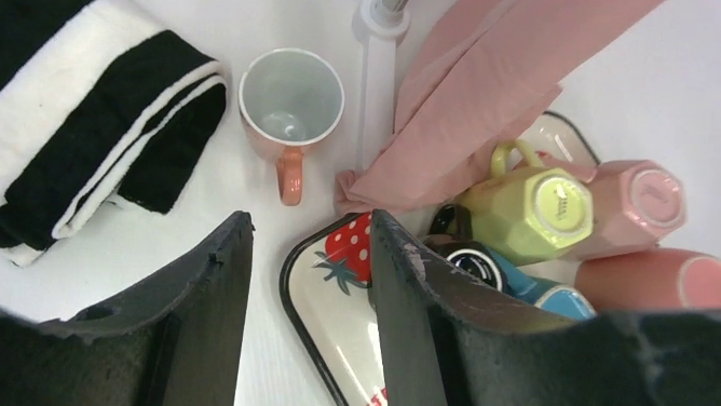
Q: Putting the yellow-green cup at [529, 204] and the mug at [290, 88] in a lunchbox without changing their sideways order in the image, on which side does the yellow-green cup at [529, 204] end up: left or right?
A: right
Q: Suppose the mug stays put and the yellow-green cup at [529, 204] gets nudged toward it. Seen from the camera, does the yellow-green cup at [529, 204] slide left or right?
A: left
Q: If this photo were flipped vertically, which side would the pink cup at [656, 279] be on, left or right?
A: right
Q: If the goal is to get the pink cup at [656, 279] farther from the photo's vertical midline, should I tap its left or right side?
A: left
